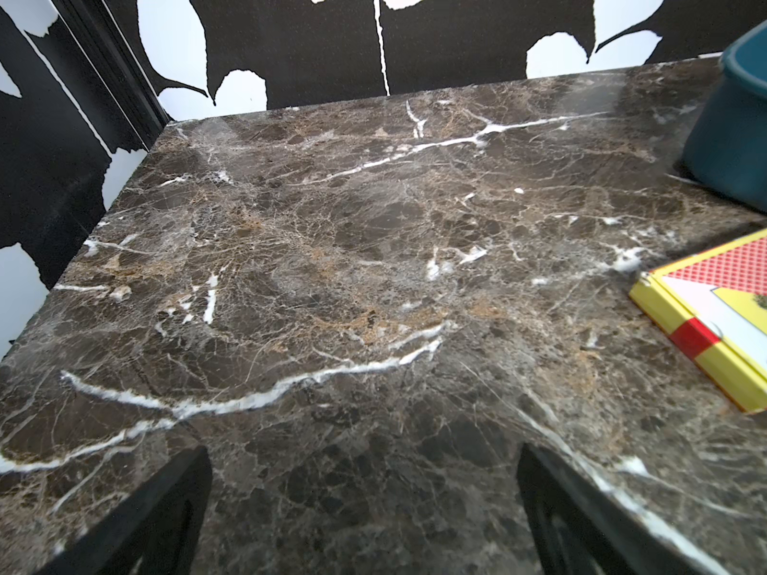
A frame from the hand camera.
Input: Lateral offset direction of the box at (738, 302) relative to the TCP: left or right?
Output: right
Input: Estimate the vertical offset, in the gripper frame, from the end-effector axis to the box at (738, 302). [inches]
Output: 0.4 up
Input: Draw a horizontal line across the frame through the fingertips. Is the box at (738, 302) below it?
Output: no
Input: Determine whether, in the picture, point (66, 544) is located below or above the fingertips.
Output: below
